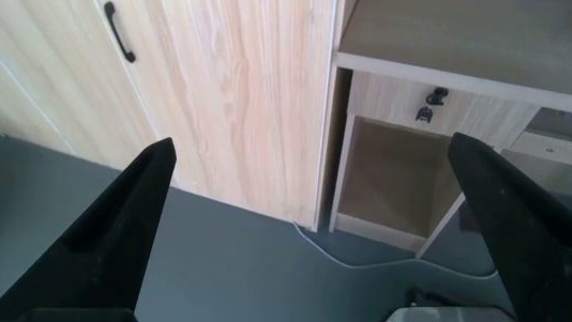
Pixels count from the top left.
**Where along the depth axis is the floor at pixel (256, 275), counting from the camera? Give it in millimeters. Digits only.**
1094

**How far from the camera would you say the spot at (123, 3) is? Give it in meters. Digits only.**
0.633

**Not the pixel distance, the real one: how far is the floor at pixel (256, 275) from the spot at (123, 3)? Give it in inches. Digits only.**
32.3

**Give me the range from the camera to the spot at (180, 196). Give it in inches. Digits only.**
50.4

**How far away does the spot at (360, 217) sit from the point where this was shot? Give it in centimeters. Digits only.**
105.9

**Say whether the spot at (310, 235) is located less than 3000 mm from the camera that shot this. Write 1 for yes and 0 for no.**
1

